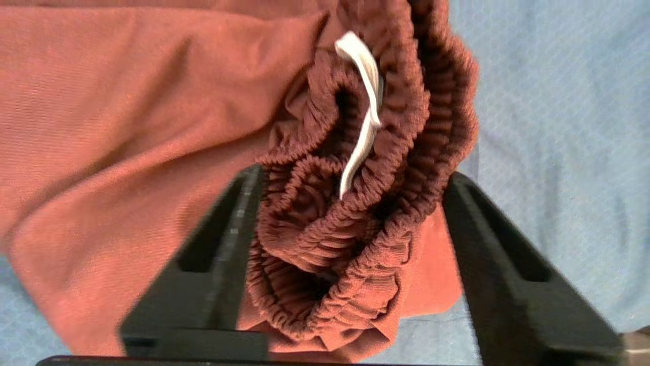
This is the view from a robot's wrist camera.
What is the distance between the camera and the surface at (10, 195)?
14.8 cm.

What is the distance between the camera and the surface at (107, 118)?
15.7 cm.

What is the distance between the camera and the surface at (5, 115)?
14.8 cm.

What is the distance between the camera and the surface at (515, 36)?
24.8 cm.

